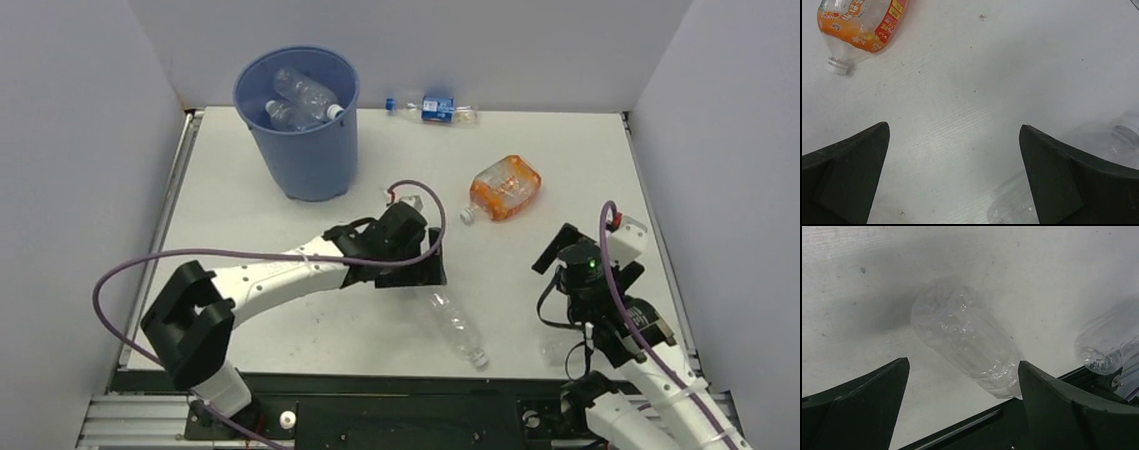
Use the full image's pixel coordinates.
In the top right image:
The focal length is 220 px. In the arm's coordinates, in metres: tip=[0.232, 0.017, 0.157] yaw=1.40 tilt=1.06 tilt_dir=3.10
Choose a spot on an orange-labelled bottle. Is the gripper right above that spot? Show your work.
Orange-labelled bottle: at (865, 10)
Spot straight below the gripper: (981, 134)
Gap right in the image ≈ -0.163 m
Gap up in the image ≈ 0.179 m
Image right, in the arm's axes = (cos(yaw), sin(yaw)) = (cos(1.40), sin(1.40)) = (0.170, 0.985)
Image up, in the arm's axes = (-sin(yaw), cos(yaw)) = (-0.985, 0.170)
Move = gap right × image right + gap up × image up = -0.163 × (0.170, 0.985) + 0.179 × (-0.985, 0.170) = (-0.204, -0.130) m
New position = tip + move = (0.232, 0.017) + (-0.204, -0.130) = (0.028, -0.113) m
Distance to move = √((-0.204)² + (-0.130)²) = 0.242 m
Lined up (within 0.02 m)? 0.242 ≥ 0.02, so no
